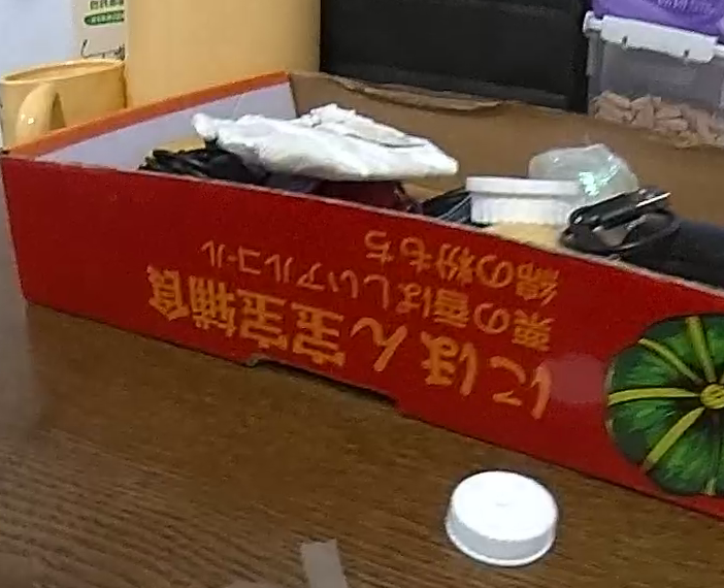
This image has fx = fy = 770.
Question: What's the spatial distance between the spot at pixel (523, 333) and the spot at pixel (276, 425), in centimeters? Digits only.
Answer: 8.6

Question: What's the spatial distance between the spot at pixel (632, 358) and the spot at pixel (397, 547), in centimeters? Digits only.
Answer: 8.4

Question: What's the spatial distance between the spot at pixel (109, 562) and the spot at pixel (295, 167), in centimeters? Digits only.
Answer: 16.7

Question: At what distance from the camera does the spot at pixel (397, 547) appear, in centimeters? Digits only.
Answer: 19.8

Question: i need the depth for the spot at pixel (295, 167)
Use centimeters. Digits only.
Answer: 29.7

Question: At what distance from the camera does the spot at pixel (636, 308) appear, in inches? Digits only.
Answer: 7.8

